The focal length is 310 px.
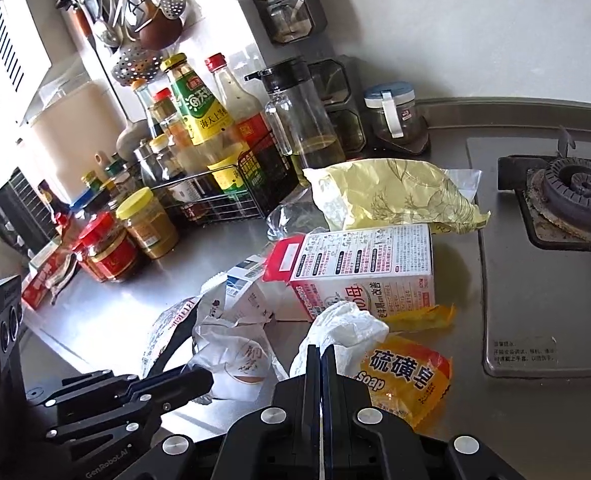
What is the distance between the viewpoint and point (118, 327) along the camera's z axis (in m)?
0.402

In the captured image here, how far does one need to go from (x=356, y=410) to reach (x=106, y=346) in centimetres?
43.3

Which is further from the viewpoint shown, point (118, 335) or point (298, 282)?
point (118, 335)

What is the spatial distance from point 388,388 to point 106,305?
49.6 centimetres

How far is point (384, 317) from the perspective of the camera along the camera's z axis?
24.1 centimetres

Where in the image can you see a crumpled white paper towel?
(346, 326)

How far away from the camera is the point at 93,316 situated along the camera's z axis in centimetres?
46.0

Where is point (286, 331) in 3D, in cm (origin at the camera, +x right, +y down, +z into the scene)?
(-0.9, 8.6, 28.3)

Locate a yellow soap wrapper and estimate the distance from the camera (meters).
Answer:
(402, 377), 0.167 meters

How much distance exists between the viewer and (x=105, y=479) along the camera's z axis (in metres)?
0.085

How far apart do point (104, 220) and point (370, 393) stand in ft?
1.613

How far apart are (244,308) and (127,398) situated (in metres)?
0.133

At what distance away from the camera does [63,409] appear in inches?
5.05

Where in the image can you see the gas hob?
[579, 200]

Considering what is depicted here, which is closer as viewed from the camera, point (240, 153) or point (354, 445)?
point (354, 445)

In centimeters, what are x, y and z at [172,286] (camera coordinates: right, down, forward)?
(-17.9, 6.3, 42.2)

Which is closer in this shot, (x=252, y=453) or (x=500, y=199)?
(x=252, y=453)

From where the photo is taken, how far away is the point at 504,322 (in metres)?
0.192

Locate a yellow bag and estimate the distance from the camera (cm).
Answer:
(392, 195), 25.0 cm

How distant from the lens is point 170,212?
533mm

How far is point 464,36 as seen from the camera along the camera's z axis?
402 mm
